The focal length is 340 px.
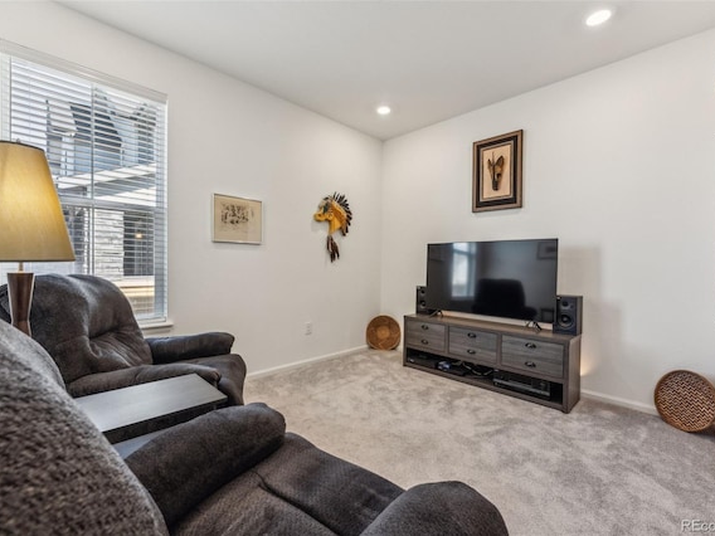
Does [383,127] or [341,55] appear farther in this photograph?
[383,127]

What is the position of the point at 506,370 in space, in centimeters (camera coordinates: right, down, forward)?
(123, 85, 279)

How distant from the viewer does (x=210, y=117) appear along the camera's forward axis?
2816mm

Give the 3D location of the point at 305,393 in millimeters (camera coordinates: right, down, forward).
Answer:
(-425, 1018, 2757)

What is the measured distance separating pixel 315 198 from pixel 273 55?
4.38ft

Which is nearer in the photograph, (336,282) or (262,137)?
(262,137)

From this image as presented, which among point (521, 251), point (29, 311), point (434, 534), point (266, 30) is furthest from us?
point (521, 251)

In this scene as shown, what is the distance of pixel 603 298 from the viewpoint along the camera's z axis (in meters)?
2.69

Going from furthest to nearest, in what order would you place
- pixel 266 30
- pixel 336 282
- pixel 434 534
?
pixel 336 282, pixel 266 30, pixel 434 534

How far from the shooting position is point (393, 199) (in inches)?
165

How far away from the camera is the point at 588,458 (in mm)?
1873

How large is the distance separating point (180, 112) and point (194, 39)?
52 cm

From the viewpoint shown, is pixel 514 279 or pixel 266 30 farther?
pixel 514 279

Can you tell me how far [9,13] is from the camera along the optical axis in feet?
6.46

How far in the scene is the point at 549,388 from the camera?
2.63 metres

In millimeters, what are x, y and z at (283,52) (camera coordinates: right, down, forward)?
(-559, -1637, 2575)

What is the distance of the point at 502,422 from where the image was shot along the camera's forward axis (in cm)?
229

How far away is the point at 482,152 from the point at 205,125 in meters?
2.56

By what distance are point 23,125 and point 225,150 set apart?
124cm

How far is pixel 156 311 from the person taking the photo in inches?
102

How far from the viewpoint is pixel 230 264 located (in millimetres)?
2951

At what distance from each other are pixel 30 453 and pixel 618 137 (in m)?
3.49

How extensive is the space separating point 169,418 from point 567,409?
8.40 ft
